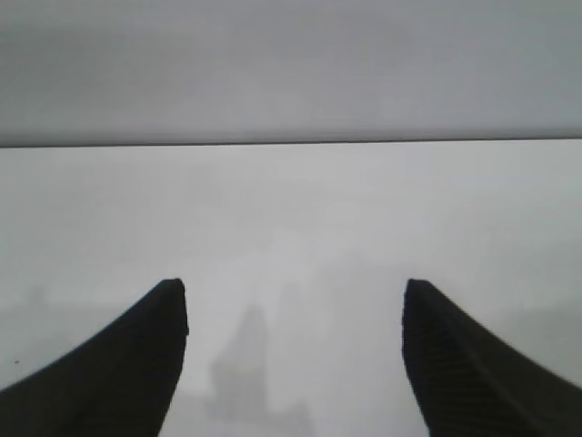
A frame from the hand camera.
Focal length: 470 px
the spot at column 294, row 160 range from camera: 12in.
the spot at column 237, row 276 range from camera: 11in.
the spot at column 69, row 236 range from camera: 10in.
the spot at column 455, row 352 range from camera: 4in.
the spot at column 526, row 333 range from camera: 12in.
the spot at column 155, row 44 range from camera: 10in.
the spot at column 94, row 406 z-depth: 3in.
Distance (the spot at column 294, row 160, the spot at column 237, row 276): 4in.
